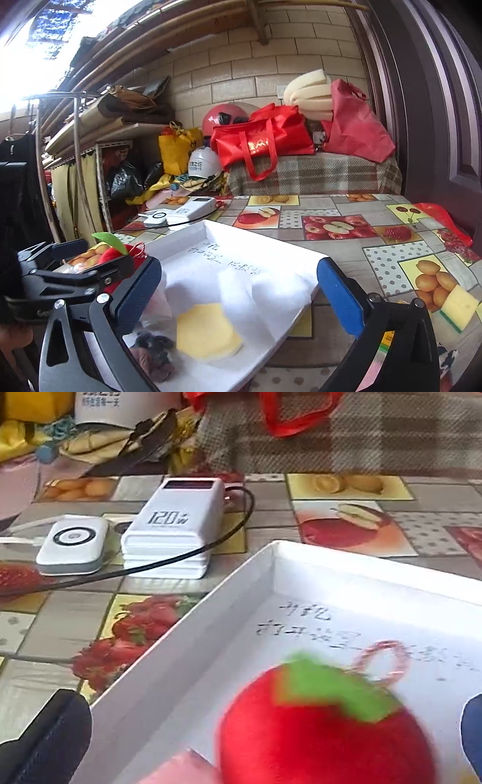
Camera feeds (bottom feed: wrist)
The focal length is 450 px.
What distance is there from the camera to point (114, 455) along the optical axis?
729mm

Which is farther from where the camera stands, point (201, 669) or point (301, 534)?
point (301, 534)

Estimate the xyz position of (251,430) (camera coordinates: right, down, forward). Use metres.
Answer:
(0.015, -0.252, 0.689)

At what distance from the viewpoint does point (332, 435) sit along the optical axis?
2.247ft

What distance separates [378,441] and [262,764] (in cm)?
68.2

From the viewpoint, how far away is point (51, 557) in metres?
0.36

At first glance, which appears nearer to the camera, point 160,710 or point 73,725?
point 73,725

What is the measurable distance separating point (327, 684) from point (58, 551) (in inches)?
12.66

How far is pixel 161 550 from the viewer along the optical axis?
0.35 meters

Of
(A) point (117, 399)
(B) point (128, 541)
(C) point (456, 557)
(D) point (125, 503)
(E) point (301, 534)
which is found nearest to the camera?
(B) point (128, 541)

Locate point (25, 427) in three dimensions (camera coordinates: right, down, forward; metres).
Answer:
(-0.426, -0.308, 0.766)

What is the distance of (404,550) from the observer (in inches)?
15.89

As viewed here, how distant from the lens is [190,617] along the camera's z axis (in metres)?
0.24

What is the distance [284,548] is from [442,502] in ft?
0.98

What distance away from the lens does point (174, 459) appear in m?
0.77

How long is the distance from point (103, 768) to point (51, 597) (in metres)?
0.18

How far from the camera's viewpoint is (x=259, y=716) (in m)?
0.11

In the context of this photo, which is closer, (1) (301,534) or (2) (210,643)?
(2) (210,643)

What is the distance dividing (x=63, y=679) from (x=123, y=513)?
25.7 centimetres

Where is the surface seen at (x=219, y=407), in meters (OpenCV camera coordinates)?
(-0.038, -0.286, 0.675)

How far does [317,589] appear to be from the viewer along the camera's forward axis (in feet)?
1.04

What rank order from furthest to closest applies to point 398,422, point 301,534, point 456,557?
point 398,422
point 301,534
point 456,557

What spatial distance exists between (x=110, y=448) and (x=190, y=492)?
0.39 metres
